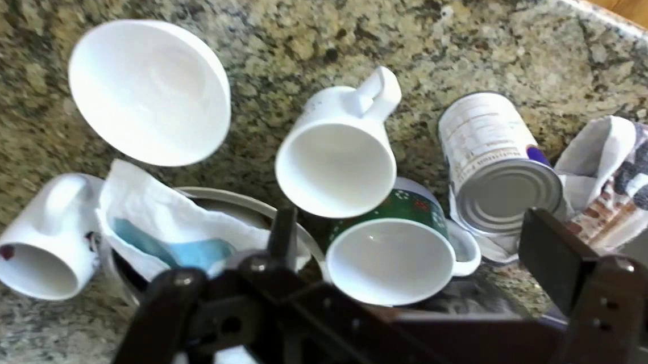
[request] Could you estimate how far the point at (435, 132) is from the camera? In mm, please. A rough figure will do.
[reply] Somewhere near 404 mm.
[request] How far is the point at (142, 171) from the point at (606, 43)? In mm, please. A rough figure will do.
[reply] 420 mm or so.
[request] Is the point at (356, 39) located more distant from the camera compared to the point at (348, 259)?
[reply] no
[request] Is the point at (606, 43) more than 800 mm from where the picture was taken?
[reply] no
